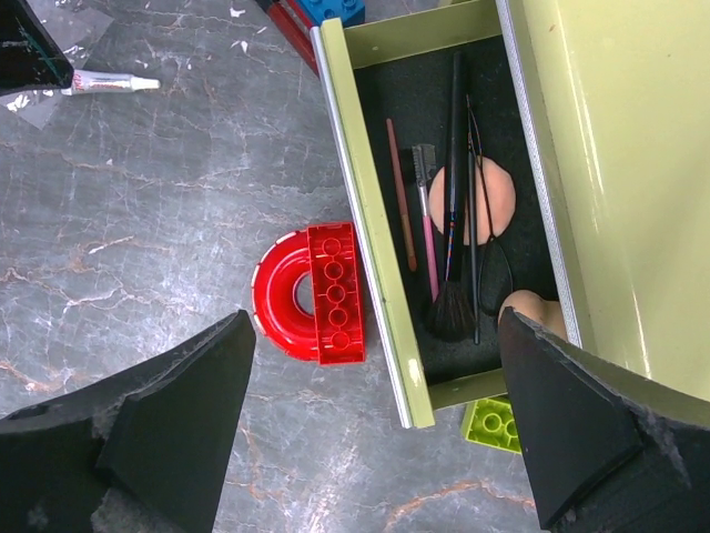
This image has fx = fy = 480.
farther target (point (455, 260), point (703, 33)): Point (455, 260).
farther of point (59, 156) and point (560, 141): Point (59, 156).
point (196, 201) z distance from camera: 0.353 meters.
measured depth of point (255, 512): 0.350 meters.
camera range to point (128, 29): 0.355 meters.
